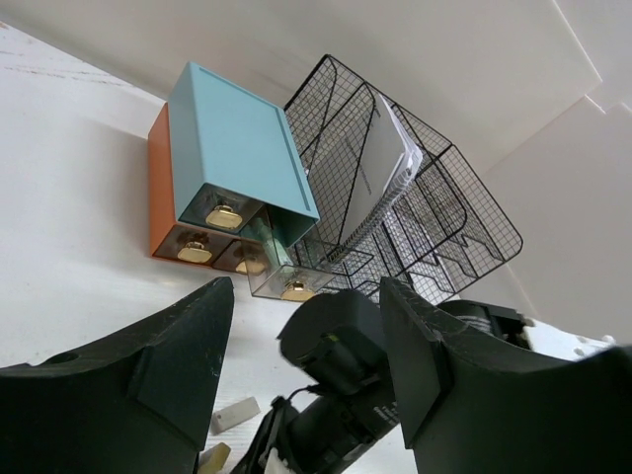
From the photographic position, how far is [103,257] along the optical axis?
1.426 ft

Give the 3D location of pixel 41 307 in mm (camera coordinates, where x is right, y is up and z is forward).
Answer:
(-263, -62, 363)

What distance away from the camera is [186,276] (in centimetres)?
49.3

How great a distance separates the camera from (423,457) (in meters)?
0.089

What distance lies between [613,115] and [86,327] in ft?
3.489

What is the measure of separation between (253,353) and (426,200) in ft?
2.289

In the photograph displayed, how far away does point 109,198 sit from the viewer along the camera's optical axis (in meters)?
0.485

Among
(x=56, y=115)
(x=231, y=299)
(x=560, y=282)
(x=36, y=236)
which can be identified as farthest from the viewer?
(x=560, y=282)

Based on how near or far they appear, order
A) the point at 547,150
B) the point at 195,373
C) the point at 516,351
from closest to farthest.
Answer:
the point at 516,351, the point at 195,373, the point at 547,150

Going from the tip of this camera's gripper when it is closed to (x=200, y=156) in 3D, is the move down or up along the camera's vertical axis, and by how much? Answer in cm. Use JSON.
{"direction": "up", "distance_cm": 10.9}

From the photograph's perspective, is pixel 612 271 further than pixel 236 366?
Yes

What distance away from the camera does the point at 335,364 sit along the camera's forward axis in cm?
26.0

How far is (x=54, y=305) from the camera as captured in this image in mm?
371

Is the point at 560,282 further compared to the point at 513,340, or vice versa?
the point at 560,282

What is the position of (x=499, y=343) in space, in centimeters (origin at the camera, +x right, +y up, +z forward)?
(3.8, -2.1, 8.1)

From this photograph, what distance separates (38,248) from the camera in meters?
0.393

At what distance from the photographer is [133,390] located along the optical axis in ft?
0.232

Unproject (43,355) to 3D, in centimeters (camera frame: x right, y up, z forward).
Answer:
(-24.6, -10.2, 34.2)

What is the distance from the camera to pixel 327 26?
0.664 m

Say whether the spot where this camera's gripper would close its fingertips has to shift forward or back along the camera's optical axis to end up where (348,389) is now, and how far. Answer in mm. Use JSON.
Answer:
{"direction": "forward", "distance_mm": 122}

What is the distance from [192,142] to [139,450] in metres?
0.414

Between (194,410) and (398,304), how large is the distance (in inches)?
2.48

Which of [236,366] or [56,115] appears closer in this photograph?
[236,366]

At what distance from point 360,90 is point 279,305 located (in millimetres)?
407

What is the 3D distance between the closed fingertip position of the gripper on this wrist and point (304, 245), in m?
0.512

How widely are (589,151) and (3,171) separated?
1065 mm

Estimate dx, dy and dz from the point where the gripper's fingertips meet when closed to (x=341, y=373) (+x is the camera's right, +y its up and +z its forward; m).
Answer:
(0.021, -0.074, 0.114)
